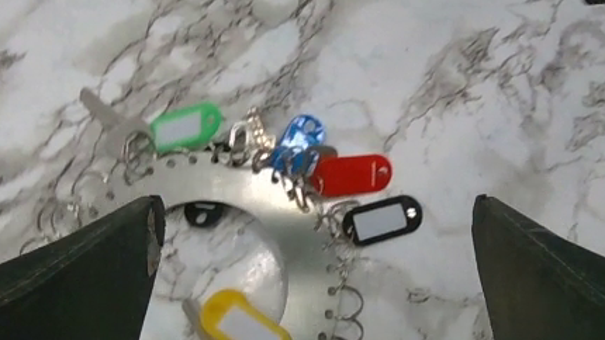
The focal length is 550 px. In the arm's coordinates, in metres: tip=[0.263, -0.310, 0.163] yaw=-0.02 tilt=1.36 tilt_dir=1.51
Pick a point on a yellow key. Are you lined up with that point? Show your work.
Yellow key: pixel (234, 323)
Where the gripper would land if lowered straight down: (267, 311)
Error right in the image ≈ -0.017 m
Error up in the image ≈ -0.007 m
Image right, in the arm's axes = (cos(yaw), sin(yaw)) = (cos(-0.02), sin(-0.02)) = (1.000, -0.020)
Image up, in the arm's axes = (-sin(yaw), cos(yaw)) = (0.020, 1.000)
Move = error right * image right + error up * image up = -0.017 * (1.000, -0.020) + (-0.007) * (0.020, 1.000) = (-0.017, -0.007) m
Target = tip + move = (0.263, -0.310) + (-0.017, -0.007) = (0.246, -0.317) m
Length of the move = sqrt((-0.017)^2 + (-0.007)^2) = 0.018 m
Lined up (within 0.02 m)? 0.018 < 0.02, so yes
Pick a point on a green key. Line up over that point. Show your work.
Green key: pixel (185, 128)
Where the gripper would land if lowered straight down: (267, 311)
Error right in the image ≈ -0.052 m
Error up in the image ≈ 0.092 m
Image right, in the arm's axes = (cos(yaw), sin(yaw)) = (cos(-0.02), sin(-0.02)) = (1.000, -0.020)
Image up, in the arm's axes = (-sin(yaw), cos(yaw)) = (0.020, 1.000)
Move = error right * image right + error up * image up = -0.052 * (1.000, -0.020) + 0.092 * (0.020, 1.000) = (-0.050, 0.093) m
Target = tip + move = (0.263, -0.310) + (-0.050, 0.093) = (0.213, -0.217) m
Length of the move = sqrt((-0.050)^2 + 0.093^2) = 0.106 m
Lined up before moving (within 0.02 m)? 0.106 >= 0.02, so no
